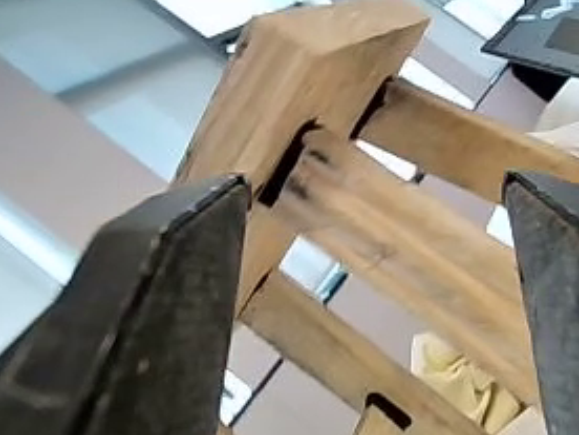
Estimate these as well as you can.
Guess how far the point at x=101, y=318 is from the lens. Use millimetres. 66
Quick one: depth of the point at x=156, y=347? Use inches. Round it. 3
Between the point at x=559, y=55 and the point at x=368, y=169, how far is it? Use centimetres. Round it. 58
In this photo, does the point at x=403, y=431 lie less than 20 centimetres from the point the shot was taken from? no
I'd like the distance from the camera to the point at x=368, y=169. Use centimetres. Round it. 23
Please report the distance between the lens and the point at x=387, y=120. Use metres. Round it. 0.30
